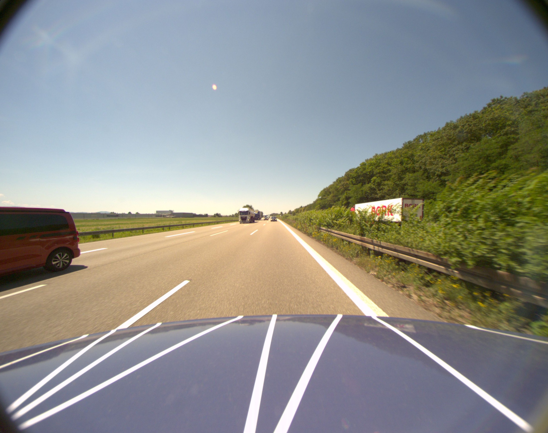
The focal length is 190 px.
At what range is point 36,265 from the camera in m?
5.45

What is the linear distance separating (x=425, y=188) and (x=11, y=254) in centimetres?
5161

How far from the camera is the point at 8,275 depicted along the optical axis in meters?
4.86

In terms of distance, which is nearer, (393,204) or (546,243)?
(546,243)

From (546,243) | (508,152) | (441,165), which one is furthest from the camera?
(441,165)

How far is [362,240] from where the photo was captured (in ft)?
24.9

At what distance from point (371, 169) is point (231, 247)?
70663 mm

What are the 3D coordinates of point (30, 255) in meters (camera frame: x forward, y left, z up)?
(5.31, 6.74, -1.02)

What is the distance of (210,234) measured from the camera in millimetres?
18850

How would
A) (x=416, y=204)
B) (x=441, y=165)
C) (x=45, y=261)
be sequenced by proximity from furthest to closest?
(x=441, y=165)
(x=416, y=204)
(x=45, y=261)

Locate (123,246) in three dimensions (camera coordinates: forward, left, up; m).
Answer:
(12.45, 9.79, -1.77)

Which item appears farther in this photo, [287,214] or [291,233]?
[287,214]

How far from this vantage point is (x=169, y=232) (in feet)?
75.2

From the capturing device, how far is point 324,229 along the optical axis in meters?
12.6

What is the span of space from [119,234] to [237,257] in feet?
65.8

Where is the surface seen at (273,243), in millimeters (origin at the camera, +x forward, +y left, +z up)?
(11721, 105, -1491)

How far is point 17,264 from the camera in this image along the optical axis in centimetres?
504

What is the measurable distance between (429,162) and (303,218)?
3991cm

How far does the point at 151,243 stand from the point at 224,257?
8.07 metres

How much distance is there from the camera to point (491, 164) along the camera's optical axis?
1284 inches

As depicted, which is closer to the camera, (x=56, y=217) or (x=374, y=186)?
(x=56, y=217)

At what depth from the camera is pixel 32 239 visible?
538cm

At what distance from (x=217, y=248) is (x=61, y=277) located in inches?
220
